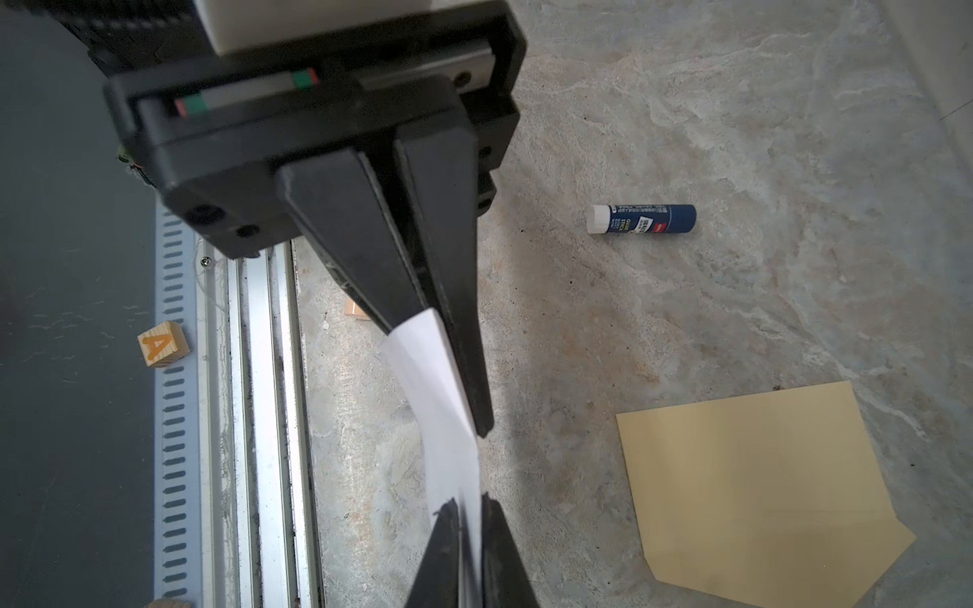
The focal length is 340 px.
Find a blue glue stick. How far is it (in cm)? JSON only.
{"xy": [609, 218], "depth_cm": 32.6}
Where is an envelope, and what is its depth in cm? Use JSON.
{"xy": [768, 524], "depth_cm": 29.4}
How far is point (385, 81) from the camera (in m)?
0.086
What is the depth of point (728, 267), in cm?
34.0
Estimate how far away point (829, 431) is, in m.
0.309
